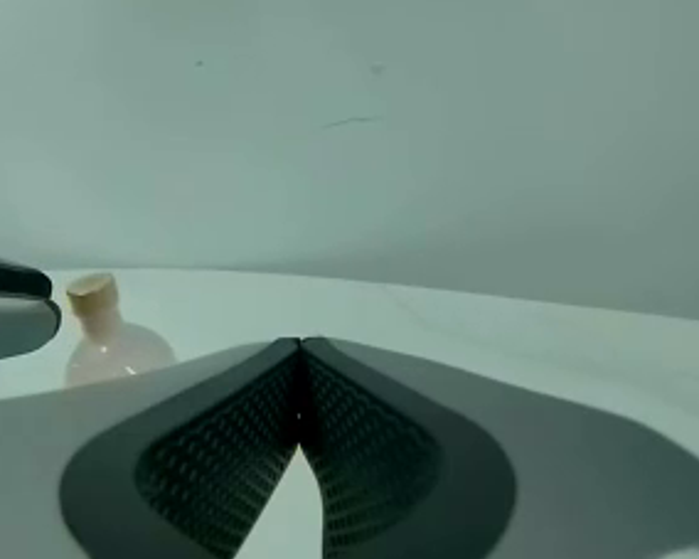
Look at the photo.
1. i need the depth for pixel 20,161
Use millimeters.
416 mm, roughly.
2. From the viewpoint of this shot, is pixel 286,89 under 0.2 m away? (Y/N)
N
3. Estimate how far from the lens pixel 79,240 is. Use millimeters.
457 mm, roughly.
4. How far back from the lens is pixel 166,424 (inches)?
Looks like 2.9 in.
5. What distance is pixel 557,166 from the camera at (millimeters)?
About 336 mm.
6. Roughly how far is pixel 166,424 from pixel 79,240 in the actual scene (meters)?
My estimate is 0.523 m.
